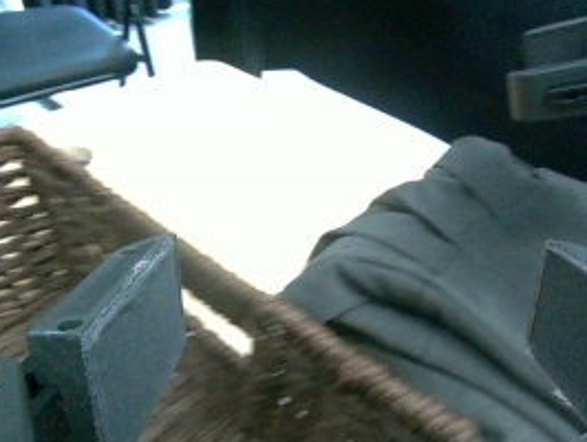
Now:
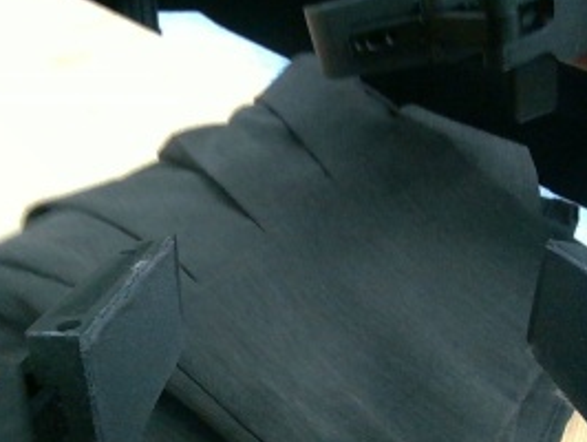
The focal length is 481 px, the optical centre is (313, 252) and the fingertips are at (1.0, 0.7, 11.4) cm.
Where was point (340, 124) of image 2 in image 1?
[499, 183]
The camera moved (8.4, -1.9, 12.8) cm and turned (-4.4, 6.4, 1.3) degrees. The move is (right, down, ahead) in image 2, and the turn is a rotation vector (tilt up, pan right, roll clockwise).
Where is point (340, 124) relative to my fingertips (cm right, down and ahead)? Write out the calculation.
Match in image 1: (499, 183)
Lens distortion: small
Corrected for the turn = (499, 183) rotated by (4.4, -6.4, -1.3) degrees = (440, 144)
Disparity in x = 440 - 340 = 100 px
Pixels from centre = 440 - 313 = 127 px
Depth = (focal length × move right - pixels from centre × move ahead) / disparity = (481 × 8.4 - 127 × 12.8) / 100 = (4040.4 - 1625.6) / 100 = 2414.8 / 100 = 24.1 cm
Right of the camera = (x - centre x) × depth / focal length = (340 - 313) × 24.1 / 481 = 1.4 cm
Down from the camera = (y - centre y) × depth / focal length = (124 - 252) × 24.1 / 481 = -6.4 cm
Offset = (right, down, depth) - fingertips = (1.4, -6.4, 24.1) - (1.0, 0.7, 11.4) = (0.4, -7.1, 12.7) cm
If I closed now, would that point be between the fingertips? no
